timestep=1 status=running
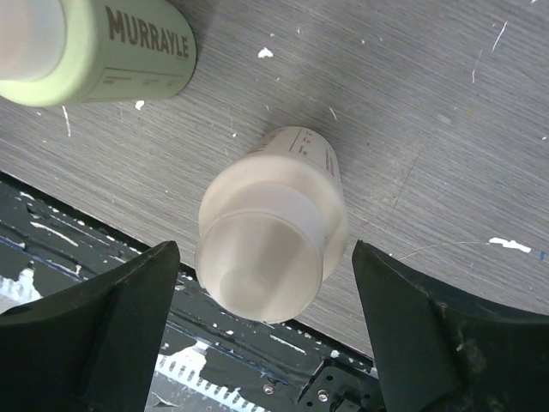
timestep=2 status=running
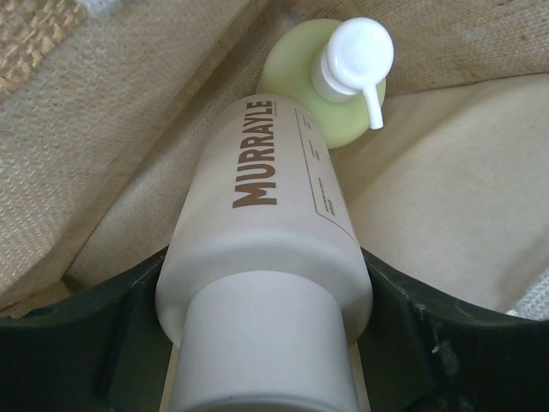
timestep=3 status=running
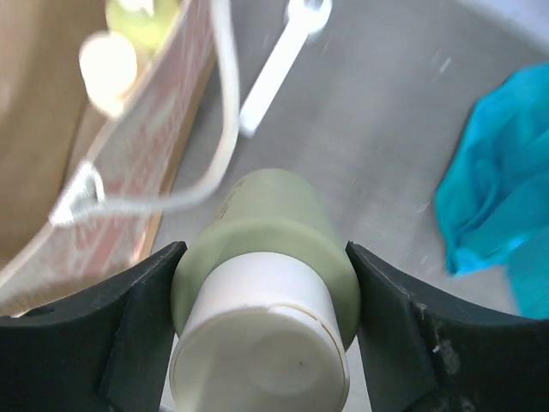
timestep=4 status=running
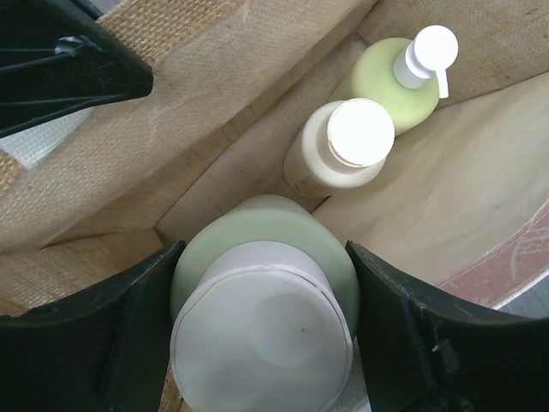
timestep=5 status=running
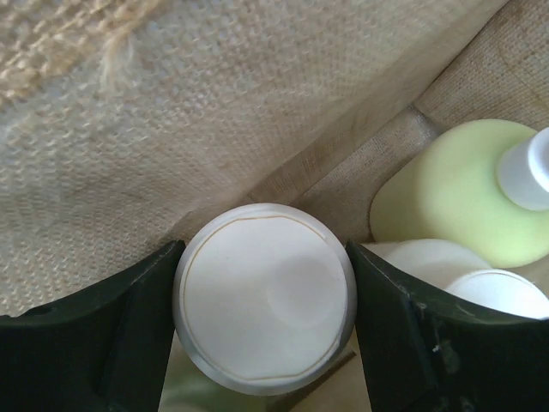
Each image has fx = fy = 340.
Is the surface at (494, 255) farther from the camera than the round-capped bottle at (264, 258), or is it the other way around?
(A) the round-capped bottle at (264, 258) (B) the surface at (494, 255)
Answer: (B) the surface at (494, 255)
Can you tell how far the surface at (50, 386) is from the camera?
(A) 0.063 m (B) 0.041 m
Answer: (A) 0.063 m
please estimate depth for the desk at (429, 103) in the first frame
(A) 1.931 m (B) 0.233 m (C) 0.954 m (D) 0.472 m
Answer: (B) 0.233 m
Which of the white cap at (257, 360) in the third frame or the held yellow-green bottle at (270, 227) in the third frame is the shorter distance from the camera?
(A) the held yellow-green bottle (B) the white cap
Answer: (B) the white cap
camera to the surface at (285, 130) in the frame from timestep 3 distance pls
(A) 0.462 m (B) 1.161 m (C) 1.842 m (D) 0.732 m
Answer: (A) 0.462 m
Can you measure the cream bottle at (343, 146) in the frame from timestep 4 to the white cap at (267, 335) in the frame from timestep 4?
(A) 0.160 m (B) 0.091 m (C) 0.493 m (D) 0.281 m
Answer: (A) 0.160 m
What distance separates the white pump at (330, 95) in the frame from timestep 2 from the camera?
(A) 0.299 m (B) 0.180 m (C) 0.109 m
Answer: (B) 0.180 m
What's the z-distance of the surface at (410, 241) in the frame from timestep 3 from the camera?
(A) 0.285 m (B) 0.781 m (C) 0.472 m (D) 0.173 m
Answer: (C) 0.472 m
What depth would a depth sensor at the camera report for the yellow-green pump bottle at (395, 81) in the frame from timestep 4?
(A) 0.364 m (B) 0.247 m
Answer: (B) 0.247 m
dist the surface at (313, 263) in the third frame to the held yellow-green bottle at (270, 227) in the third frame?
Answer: 0.018 m
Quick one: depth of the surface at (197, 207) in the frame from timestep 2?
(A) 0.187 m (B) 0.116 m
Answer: (B) 0.116 m
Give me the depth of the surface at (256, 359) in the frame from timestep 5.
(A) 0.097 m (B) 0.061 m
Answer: (A) 0.097 m
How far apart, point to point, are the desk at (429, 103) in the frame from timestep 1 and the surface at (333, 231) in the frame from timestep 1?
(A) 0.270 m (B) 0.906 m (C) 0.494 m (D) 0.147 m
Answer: (D) 0.147 m
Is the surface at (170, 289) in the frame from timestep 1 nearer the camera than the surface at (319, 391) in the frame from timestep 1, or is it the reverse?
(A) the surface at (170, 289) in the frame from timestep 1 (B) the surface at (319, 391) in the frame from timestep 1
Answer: (A) the surface at (170, 289) in the frame from timestep 1
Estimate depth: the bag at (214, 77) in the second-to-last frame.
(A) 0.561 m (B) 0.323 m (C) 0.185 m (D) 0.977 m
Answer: (C) 0.185 m
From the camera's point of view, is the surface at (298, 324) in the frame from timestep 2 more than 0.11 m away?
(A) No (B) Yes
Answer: (A) No
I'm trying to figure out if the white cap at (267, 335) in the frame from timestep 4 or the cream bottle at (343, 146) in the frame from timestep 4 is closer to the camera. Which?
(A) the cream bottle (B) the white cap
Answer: (B) the white cap
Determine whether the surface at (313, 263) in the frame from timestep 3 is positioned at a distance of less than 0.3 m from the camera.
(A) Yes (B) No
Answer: (A) Yes
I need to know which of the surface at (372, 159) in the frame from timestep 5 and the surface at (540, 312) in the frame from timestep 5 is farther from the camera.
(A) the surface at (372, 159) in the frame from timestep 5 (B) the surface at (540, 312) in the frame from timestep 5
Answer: (A) the surface at (372, 159) in the frame from timestep 5
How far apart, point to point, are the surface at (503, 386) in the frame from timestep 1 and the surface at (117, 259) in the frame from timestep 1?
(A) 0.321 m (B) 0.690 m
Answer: (A) 0.321 m
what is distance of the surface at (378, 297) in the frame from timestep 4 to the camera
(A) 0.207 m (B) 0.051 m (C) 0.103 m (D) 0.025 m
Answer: (C) 0.103 m
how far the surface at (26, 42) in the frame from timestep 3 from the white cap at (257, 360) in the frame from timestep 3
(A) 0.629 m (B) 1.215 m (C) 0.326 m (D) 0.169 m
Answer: (C) 0.326 m
